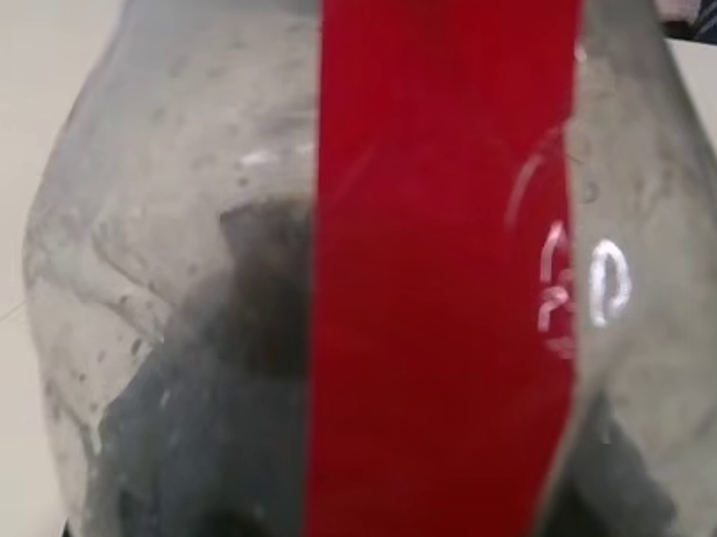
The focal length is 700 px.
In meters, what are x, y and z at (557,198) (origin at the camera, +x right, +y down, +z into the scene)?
(0.019, -0.007, 0.070)

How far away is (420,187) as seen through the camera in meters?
0.065

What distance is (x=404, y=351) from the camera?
0.066 meters

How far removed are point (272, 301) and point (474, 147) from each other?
0.026 m

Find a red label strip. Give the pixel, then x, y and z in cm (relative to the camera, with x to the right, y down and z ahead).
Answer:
(453, 185), at (0.9, -0.8, 6.6)

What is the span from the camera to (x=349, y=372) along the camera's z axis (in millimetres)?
66

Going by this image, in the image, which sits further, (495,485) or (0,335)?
(0,335)

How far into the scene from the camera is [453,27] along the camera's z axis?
65 mm

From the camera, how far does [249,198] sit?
143 millimetres

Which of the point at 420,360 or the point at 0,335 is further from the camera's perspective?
the point at 0,335

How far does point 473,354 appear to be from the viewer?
2.60 inches

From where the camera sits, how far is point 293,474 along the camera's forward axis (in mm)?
63

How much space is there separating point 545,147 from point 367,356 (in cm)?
2.7

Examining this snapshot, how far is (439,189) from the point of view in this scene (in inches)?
2.59

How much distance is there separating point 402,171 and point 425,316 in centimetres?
1.4

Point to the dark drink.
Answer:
(226,502)

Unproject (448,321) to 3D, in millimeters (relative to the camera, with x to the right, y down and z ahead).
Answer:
(8, 5, 66)
